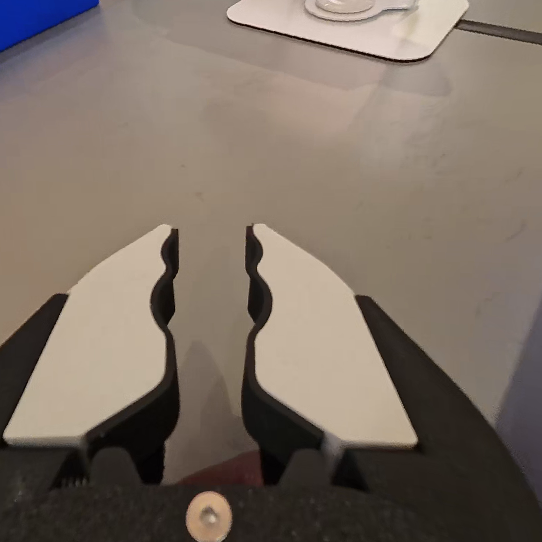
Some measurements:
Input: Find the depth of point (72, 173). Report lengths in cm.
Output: 25.9 cm
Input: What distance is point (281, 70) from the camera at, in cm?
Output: 35.2 cm
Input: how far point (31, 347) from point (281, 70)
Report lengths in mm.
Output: 351 mm
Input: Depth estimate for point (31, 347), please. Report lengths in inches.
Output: 2.8 in
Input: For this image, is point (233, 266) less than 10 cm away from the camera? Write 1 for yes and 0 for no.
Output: 0
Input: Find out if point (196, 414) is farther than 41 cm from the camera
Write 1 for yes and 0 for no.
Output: 0
